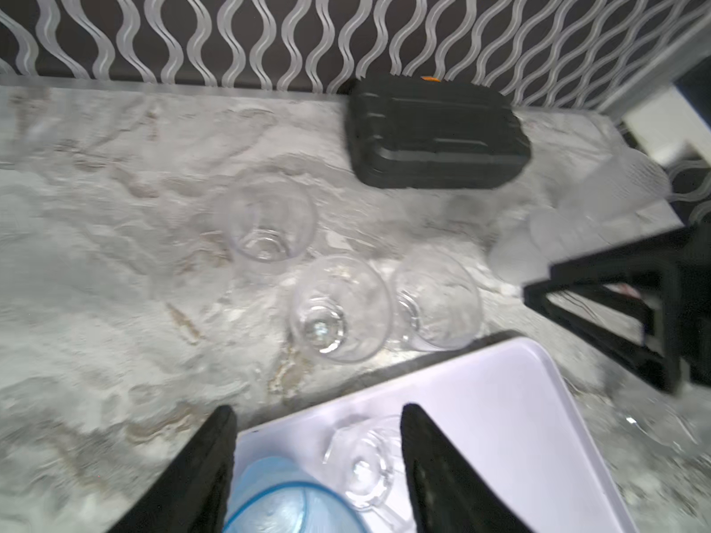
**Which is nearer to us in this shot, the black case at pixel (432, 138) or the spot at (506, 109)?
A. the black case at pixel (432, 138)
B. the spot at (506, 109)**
A

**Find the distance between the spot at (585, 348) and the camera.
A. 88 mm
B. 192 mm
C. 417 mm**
C

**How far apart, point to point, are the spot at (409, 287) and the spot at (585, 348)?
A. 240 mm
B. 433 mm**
A

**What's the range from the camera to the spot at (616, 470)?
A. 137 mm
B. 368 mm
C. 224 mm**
B

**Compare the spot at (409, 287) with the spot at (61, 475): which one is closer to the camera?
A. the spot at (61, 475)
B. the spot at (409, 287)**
A

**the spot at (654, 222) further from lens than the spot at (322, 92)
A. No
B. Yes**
B

